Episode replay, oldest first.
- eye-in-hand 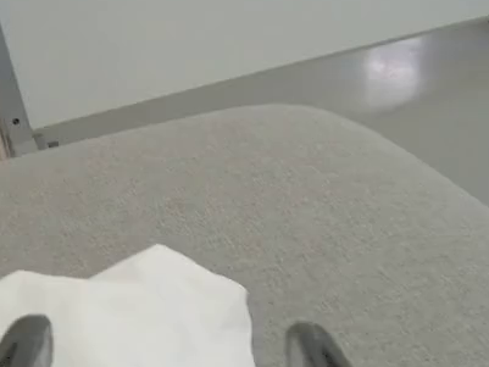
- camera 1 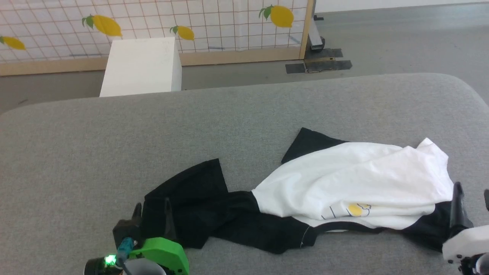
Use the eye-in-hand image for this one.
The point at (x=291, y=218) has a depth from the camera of 33.6 centimetres.
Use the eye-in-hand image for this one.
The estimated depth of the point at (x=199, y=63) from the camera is 119.8 centimetres.
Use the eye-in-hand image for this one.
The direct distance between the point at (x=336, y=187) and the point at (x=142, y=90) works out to 85.7 centimetres.
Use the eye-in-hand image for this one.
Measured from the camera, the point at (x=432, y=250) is 31.2 centimetres away.
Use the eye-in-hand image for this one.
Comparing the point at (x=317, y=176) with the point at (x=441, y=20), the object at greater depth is the point at (x=441, y=20).
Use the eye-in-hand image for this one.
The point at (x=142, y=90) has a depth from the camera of 116.9 centimetres.
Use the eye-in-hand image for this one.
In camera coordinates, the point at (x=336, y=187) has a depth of 36.9 centimetres.
